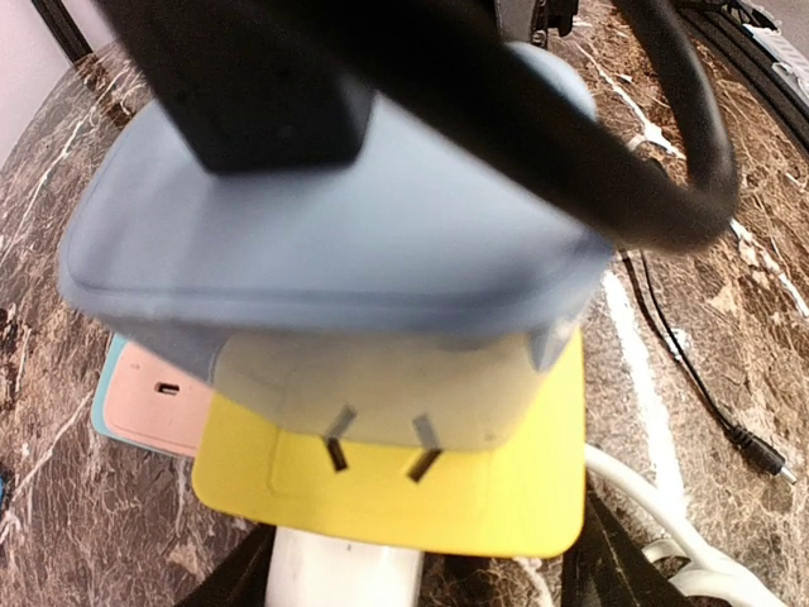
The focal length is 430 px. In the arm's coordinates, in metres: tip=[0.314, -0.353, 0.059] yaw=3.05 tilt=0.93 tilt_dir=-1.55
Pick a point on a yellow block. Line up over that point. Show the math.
Yellow block: at (510, 500)
Where the gripper would land: (404, 535)
Offset right in the image ≈ 0.022 m
Offset up in the image ≈ 0.006 m
Image right, in the arm's axes = (cos(yaw), sin(yaw)) = (cos(3.05), sin(3.05)) = (-0.996, 0.091)
Image up, in the arm's axes = (-sin(yaw), cos(yaw)) = (-0.091, -0.996)
Move = offset right · image right + offset up · image up = 0.022 · (-0.996, 0.091) + 0.006 · (-0.091, -0.996) = (-0.022, -0.004) m
Target = tip + move = (0.314, -0.353) + (-0.022, -0.004) = (0.292, -0.357) m
Distance to move = √((-0.022)² + (-0.004)²) = 0.022 m
Lined up before the move (within 0.02 m)? 0.022 ≥ 0.02, so no
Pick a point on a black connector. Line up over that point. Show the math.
Black connector: at (742, 439)
Where the gripper would land: (404, 535)
Offset right in the image ≈ 0.124 m
Offset up in the image ≈ 0.016 m
Image right, in the arm's axes = (cos(yaw), sin(yaw)) = (cos(3.05), sin(3.05)) = (-0.996, 0.091)
Image up, in the arm's axes = (-sin(yaw), cos(yaw)) = (-0.091, -0.996)
Move = offset right · image right + offset up · image up = 0.124 · (-0.996, 0.091) + 0.016 · (-0.091, -0.996) = (-0.125, -0.005) m
Target = tip + move = (0.314, -0.353) + (-0.125, -0.005) = (0.189, -0.358) m
Distance to move = √((-0.125)² + (-0.005)²) = 0.125 m
Lined up before the move (within 0.02 m)? 0.125 ≥ 0.02, so no
